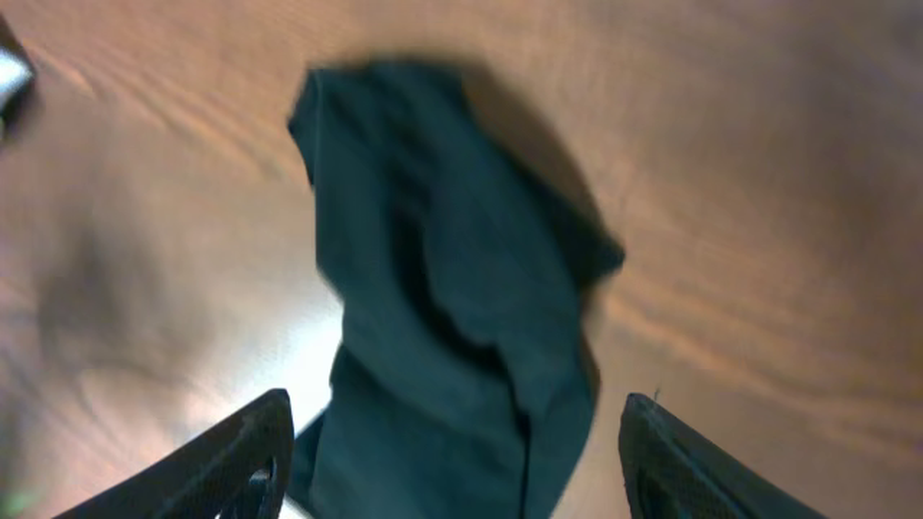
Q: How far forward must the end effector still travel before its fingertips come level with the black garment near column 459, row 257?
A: 205 millimetres.
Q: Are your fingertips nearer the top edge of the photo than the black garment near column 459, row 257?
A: No.
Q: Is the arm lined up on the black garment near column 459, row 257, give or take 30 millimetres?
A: No.
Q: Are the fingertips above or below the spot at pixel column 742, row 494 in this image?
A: Above.
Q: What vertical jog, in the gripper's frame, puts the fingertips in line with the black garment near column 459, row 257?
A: Down: 55 millimetres.
